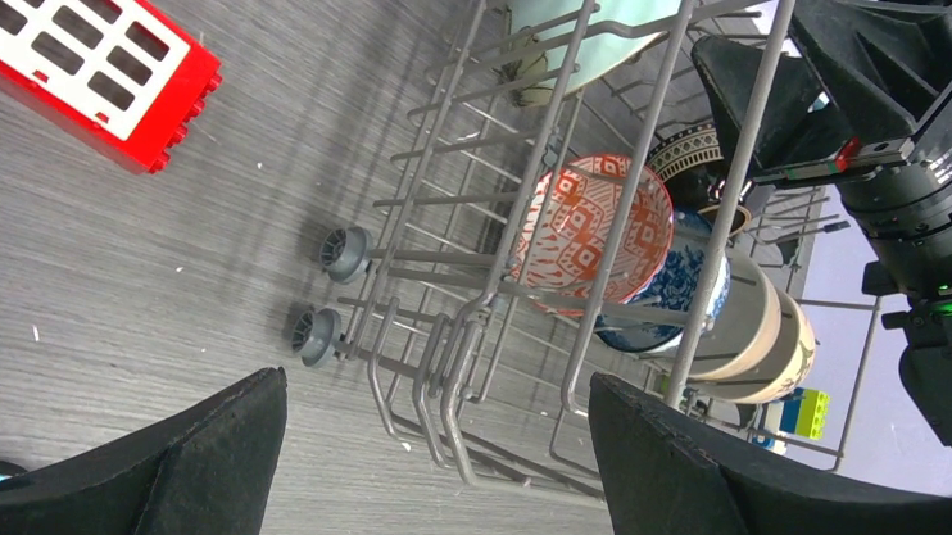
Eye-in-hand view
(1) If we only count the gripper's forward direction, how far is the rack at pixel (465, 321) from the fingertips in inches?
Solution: 2.2 inches
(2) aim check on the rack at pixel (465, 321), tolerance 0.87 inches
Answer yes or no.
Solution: No
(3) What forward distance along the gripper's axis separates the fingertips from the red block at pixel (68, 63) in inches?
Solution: 5.6 inches
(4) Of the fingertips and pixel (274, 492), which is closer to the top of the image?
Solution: The fingertips
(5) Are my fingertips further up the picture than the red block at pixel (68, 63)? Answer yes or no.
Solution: No
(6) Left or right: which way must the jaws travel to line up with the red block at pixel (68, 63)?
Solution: Left
